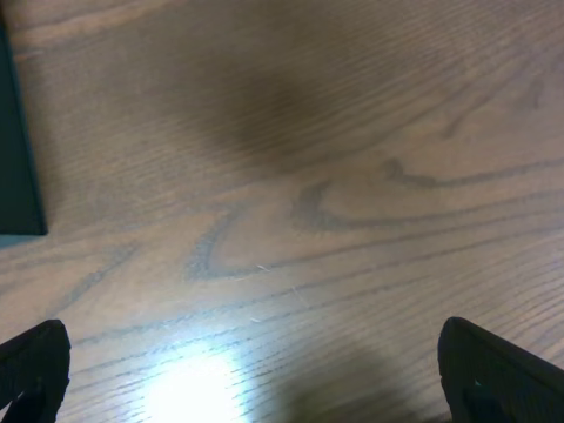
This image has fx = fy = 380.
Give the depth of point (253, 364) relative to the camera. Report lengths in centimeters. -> 29.1 centimeters
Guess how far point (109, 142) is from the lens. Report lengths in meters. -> 0.298 meters
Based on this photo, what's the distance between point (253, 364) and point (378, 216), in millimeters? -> 151 millimeters
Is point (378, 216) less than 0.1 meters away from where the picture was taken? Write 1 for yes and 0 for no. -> 0
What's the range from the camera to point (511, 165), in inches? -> 12.5 inches
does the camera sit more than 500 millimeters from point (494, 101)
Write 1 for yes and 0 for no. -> 0
